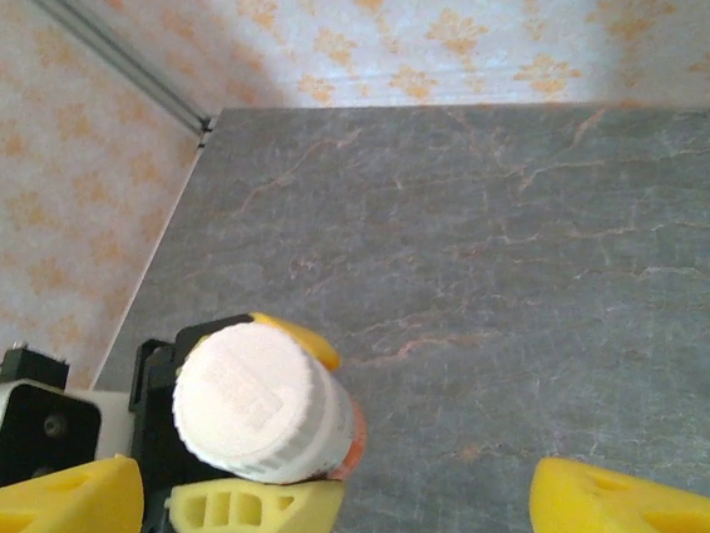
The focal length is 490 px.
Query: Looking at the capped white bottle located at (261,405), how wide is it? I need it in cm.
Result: 4.0 cm.
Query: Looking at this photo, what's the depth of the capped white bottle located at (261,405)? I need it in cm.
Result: 13.2 cm.
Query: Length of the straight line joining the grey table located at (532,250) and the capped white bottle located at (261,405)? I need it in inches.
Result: 15.0 in.
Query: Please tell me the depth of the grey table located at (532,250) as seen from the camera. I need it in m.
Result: 0.449 m.
